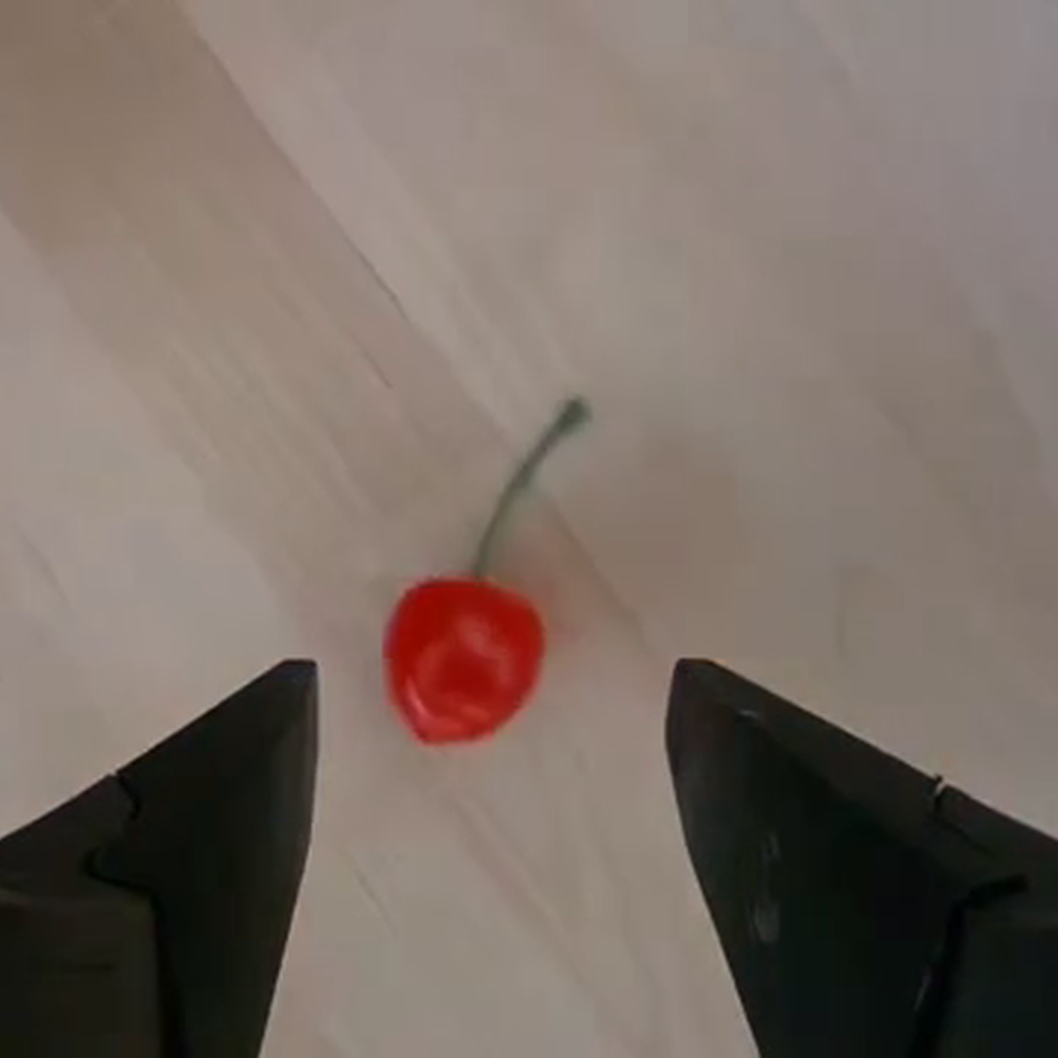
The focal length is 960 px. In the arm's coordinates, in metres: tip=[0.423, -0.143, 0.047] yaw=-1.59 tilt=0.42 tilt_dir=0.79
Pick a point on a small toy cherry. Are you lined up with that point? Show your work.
Small toy cherry: pixel (468, 627)
Spot straight below the gripper: (540, 666)
Error right in the image ≈ -0.010 m
Error up in the image ≈ 0.006 m
Image right, in the arm's axes = (cos(yaw), sin(yaw)) = (cos(-1.59), sin(-1.59)) = (-0.019, -1.000)
Image up, in the arm's axes = (-sin(yaw), cos(yaw)) = (1.000, -0.019)
Move = error right × image right + error up × image up = -0.010 × (-0.019, -1.000) + 0.006 × (1.000, -0.019) = (0.006, 0.010) m
New position = tip + move = (0.423, -0.143) + (0.006, 0.010) = (0.429, -0.133) m
Distance to move = √(0.006² + 0.010²) = 0.012 m
Lined up (within 0.02 m)? 0.012 < 0.02, so yes
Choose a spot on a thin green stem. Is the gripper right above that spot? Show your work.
Thin green stem: pixel (571, 415)
Spot straight below the gripper: (540, 666)
Error right in the image ≈ 0.001 m
Error up in the image ≈ 0.035 m
Image right, in the arm's axes = (cos(yaw), sin(yaw)) = (cos(-1.59), sin(-1.59)) = (-0.019, -1.000)
Image up, in the arm's axes = (-sin(yaw), cos(yaw)) = (1.000, -0.019)
Move = error right × image right + error up × image up = 0.001 × (-0.019, -1.000) + 0.035 × (1.000, -0.019) = (0.035, -0.002) m
New position = tip + move = (0.423, -0.143) + (0.035, -0.002) = (0.458, -0.145) m
Distance to move = √(0.035² + (-0.002)²) = 0.035 m
Lined up (within 0.02 m)? 0.035 ≥ 0.02, so no
